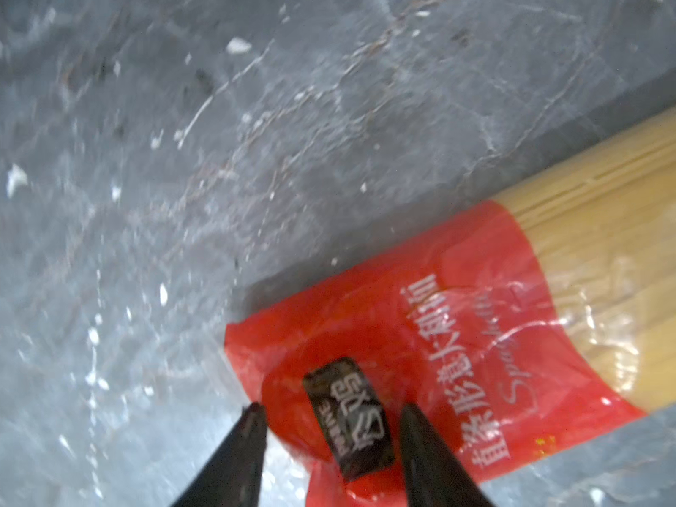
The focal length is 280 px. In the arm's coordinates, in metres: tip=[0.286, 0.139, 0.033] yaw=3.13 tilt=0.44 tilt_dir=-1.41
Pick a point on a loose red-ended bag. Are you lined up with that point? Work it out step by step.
Loose red-ended bag: at (452, 334)
Going straight down, the gripper lands at: (331, 415)
Error right in the image ≈ 0.038 m
Error up in the image ≈ 0.027 m
Image right, in the arm's axes = (cos(yaw), sin(yaw)) = (cos(3.13), sin(3.13)) = (-1.000, 0.012)
Image up, in the arm's axes = (-sin(yaw), cos(yaw)) = (-0.012, -1.000)
Move = error right · image right + error up · image up = 0.038 · (-1.000, 0.012) + 0.027 · (-0.012, -1.000) = (-0.038, -0.027) m
New position = tip + move = (0.286, 0.139) + (-0.038, -0.027) = (0.248, 0.112) m
Distance to move = √((-0.038)² + (-0.027)²) = 0.047 m
Lined up (within 0.02 m)? 0.047 ≥ 0.02, so no
